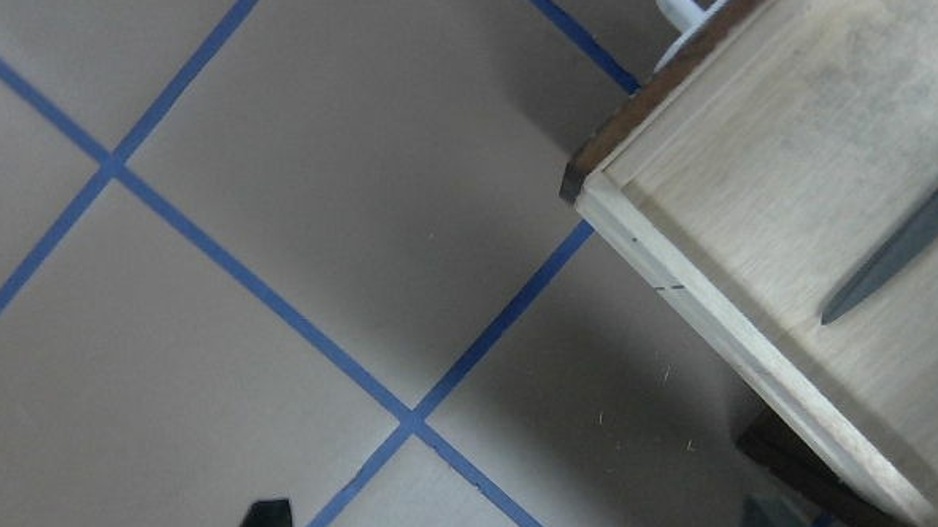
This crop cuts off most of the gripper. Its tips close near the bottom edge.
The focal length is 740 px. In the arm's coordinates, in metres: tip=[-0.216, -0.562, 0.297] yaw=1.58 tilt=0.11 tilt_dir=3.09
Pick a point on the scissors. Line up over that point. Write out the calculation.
Scissors: at (861, 284)
Going straight down, the gripper lands at: (491, 337)
Offset right in the picture ≈ 0.158 m
Offset up in the picture ≈ 0.036 m
Picture right, in the arm's axes = (cos(yaw), sin(yaw)) = (cos(1.58), sin(1.58)) = (-0.009, 1.000)
Picture up, in the arm's axes = (-sin(yaw), cos(yaw)) = (-1.000, -0.009)
Move = offset right × picture right + offset up × picture up = 0.158 × (-0.009, 1.000) + 0.036 × (-1.000, -0.009) = (-0.037, 0.158) m
Goal = tip + move = (-0.216, -0.562) + (-0.037, 0.158) = (-0.253, -0.404) m
Length of the move = √((-0.037)² + 0.158²) = 0.162 m
Lined up before moving (within 0.02 m)? 0.162 ≥ 0.02, so no
